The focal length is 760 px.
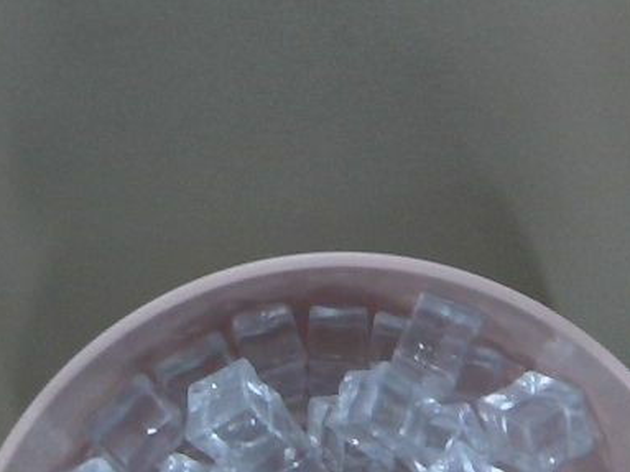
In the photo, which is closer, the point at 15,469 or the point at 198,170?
the point at 15,469

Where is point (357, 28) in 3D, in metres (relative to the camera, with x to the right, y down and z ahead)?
(0.016, -0.079, 0.287)

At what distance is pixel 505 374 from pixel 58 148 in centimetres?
18.3

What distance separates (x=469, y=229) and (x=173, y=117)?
0.398ft

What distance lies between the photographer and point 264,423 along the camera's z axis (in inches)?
9.36

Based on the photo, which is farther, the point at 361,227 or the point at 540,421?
the point at 361,227

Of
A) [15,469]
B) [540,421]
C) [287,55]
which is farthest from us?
[287,55]

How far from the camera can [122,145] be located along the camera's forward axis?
0.954 ft

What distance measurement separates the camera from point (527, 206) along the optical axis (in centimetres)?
29.0

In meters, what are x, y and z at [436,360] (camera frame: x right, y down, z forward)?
(0.037, 0.038, 0.237)

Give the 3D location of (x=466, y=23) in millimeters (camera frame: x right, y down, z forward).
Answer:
(58, -81, 286)

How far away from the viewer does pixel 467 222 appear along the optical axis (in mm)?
290

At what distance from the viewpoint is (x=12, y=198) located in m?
0.293

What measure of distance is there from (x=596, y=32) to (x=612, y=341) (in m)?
0.118

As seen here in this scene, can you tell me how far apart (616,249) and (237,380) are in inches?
6.03

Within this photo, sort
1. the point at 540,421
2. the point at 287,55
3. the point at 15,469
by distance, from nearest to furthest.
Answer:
the point at 15,469 → the point at 540,421 → the point at 287,55

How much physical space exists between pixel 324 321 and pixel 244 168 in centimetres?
7.3

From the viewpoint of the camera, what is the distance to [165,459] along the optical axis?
0.244 meters

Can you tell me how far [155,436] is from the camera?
24.1 cm

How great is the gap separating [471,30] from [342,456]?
161mm

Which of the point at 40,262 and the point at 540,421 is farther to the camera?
the point at 40,262

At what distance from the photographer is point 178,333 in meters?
0.244

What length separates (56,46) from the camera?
0.949 feet
